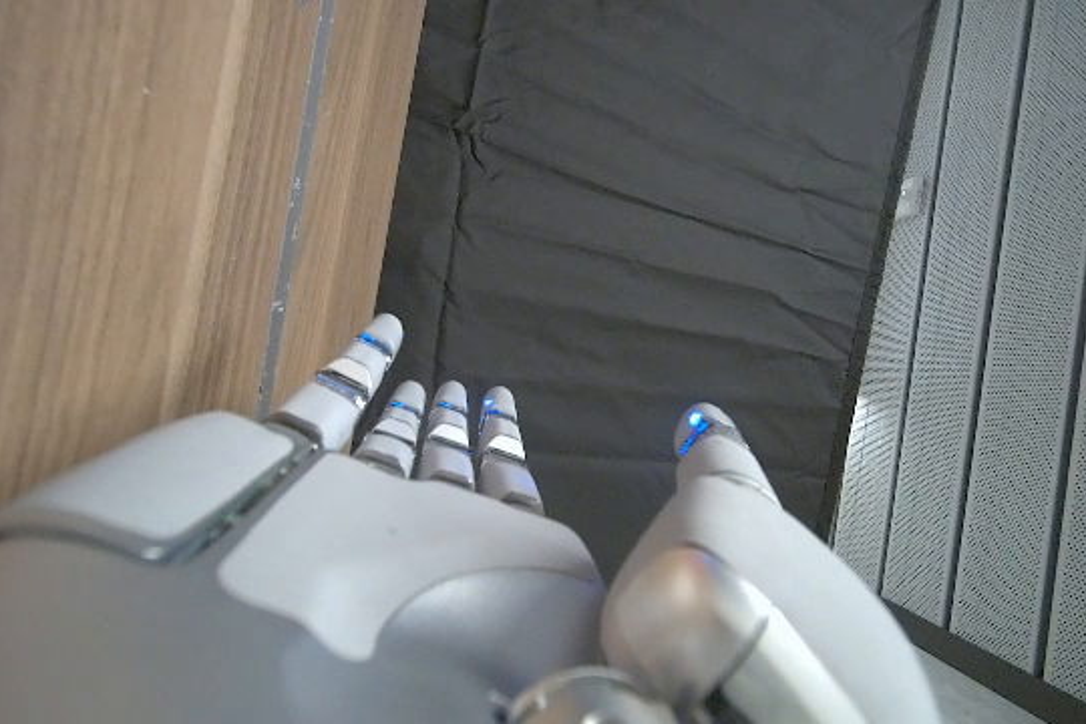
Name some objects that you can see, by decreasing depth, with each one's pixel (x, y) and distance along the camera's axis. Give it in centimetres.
- perforated metal panel: [871, 453]; 152.3 cm
- perforated metal panel: [966, 224]; 134.7 cm
- black fabric sheet: [620, 218]; 68.6 cm

